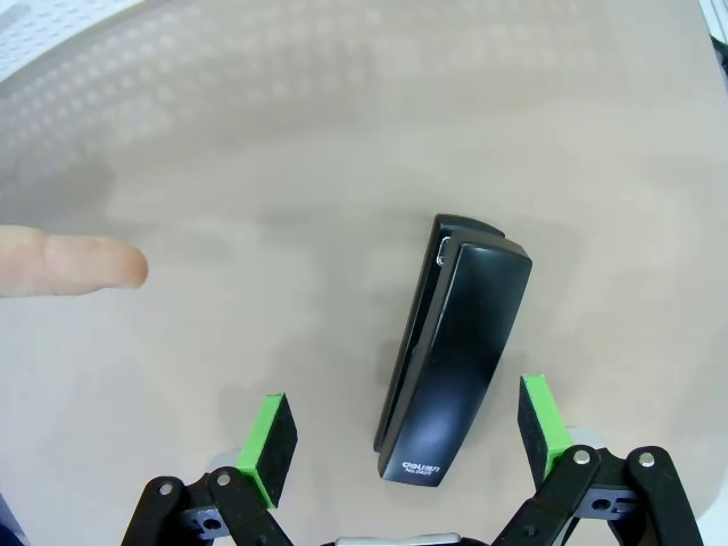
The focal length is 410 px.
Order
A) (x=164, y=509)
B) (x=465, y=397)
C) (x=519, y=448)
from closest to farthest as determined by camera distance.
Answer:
(x=164, y=509), (x=465, y=397), (x=519, y=448)

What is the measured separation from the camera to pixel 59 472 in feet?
0.69

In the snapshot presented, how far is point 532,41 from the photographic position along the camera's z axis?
17.1 cm

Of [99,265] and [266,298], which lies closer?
[99,265]

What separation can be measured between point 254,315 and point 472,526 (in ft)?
0.58

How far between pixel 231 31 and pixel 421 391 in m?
0.19

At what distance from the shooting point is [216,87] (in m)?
0.18

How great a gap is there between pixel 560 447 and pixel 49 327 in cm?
26.0

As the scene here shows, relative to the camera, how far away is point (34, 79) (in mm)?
172

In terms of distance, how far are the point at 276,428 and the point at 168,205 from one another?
0.405 feet

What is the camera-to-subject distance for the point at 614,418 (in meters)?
0.20

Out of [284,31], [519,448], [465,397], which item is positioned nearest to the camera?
[465,397]

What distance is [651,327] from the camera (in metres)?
0.19

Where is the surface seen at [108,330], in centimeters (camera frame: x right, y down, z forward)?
(-14.0, 2.8, 19.4)

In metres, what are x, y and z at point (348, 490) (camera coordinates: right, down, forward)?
(-0.009, 0.116, 0.207)

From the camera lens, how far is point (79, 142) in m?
0.18

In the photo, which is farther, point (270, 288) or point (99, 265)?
point (270, 288)

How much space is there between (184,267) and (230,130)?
0.07 metres

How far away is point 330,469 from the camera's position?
0.20 m

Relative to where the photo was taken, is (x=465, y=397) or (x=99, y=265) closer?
(x=99, y=265)

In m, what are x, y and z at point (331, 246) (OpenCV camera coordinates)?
(-0.015, -0.015, 0.187)

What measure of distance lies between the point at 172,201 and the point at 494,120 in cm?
15.9

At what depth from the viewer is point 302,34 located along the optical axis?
173 mm
